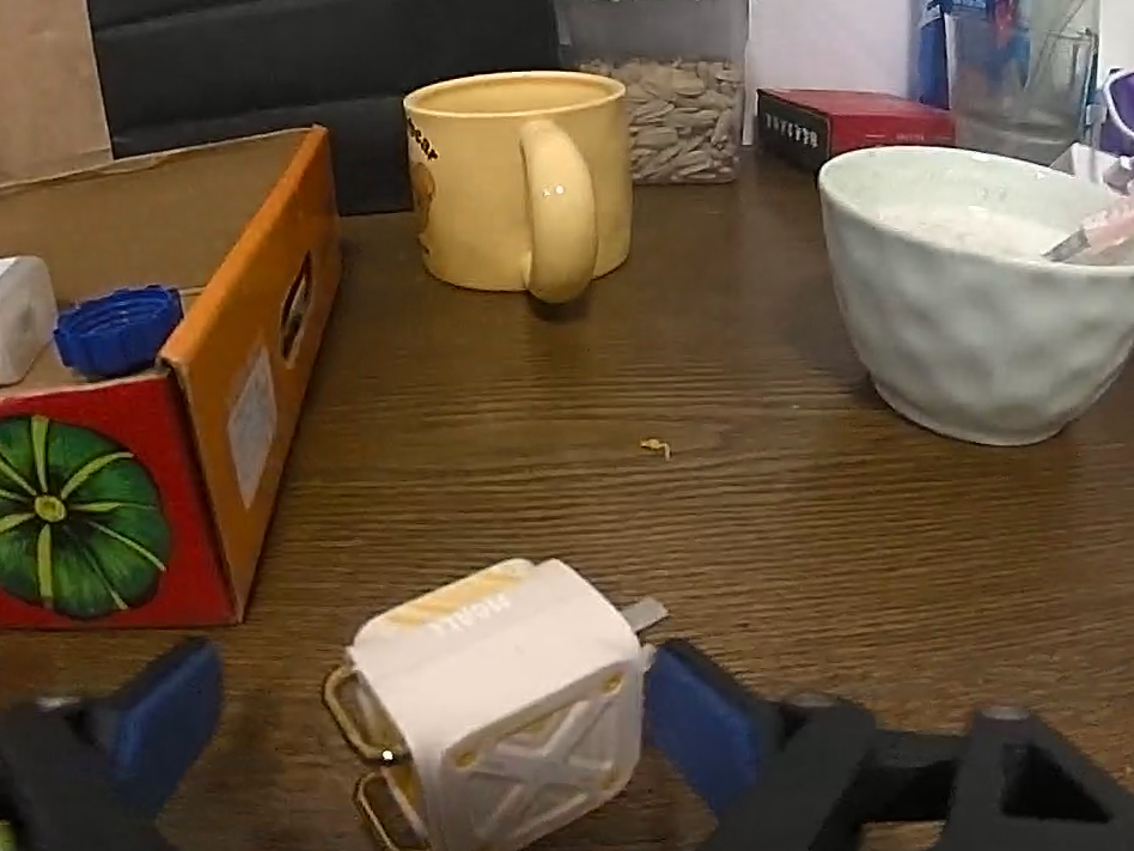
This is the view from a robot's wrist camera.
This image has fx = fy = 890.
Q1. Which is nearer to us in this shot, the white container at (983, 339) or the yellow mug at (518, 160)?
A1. white container

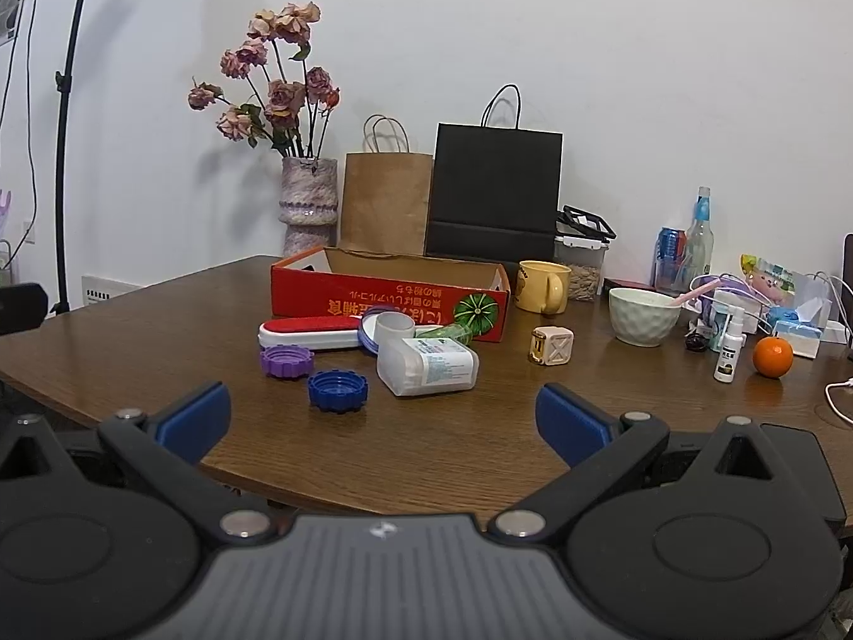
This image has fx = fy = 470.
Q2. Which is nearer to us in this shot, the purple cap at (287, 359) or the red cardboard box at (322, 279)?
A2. purple cap

